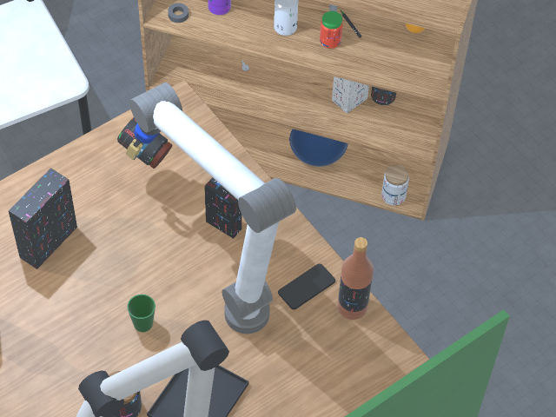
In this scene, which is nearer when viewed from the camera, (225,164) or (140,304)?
(225,164)

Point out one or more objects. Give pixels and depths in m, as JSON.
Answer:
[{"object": "cup", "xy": [142, 312], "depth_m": 3.578}, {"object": "box", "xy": [43, 218], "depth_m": 3.541}]

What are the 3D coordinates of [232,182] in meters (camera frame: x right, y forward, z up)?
(-0.098, 3.110, 0.055)

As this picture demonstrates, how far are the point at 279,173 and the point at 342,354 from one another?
115.3 centimetres

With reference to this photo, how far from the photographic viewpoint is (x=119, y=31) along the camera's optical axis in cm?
490.4

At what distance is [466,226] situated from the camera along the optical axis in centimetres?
450.4

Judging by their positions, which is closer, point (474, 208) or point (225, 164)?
point (225, 164)

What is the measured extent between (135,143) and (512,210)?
1499 mm

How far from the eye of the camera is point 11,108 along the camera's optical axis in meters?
4.143

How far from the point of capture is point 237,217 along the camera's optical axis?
3.664 metres

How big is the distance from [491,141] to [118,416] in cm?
181.6

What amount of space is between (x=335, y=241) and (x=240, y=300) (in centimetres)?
103.4

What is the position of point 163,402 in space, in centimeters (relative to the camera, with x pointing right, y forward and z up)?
(-27.3, 346.0, -46.4)

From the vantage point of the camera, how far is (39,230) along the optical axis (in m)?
3.556

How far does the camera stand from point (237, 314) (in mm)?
3501

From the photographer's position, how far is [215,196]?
361.6cm

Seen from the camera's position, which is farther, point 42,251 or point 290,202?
point 42,251

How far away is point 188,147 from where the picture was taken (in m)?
3.218
